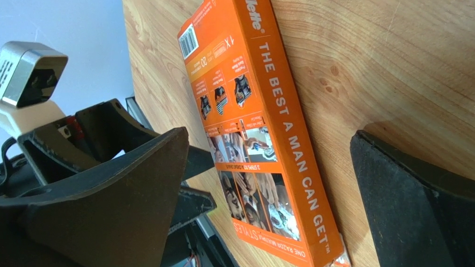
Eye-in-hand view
Which is closer to the gripper's jaws: the barcode, or the orange multi-pack?
The orange multi-pack.

